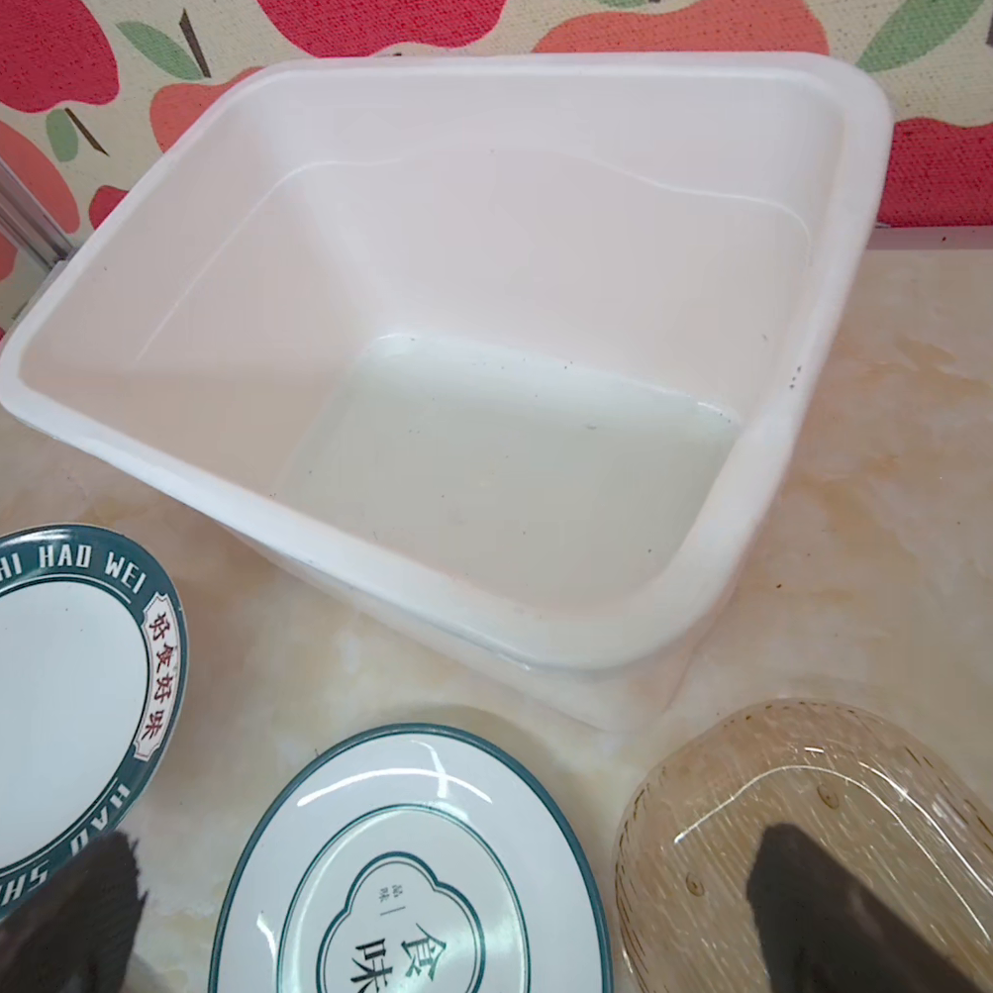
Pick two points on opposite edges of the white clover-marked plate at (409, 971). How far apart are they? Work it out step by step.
True size ≈ 18.6 cm
Edges: (221, 915), (603, 915)
Size in pixels = 603 − 221 = 382 px
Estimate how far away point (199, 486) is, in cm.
22.7
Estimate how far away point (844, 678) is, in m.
0.299
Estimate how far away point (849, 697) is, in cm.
29.4
